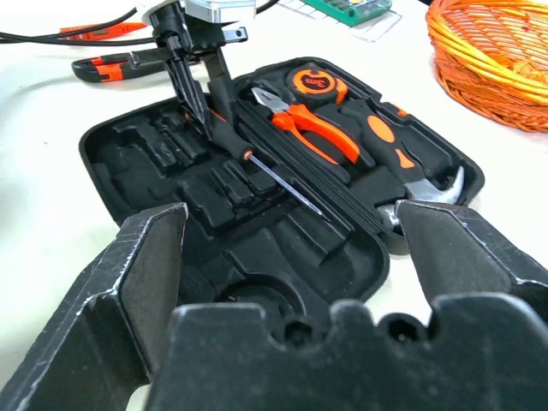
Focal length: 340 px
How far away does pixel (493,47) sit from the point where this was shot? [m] About 0.478 m.
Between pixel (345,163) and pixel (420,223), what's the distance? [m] About 0.217 m.
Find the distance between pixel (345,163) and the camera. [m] I'd say 0.300 m.
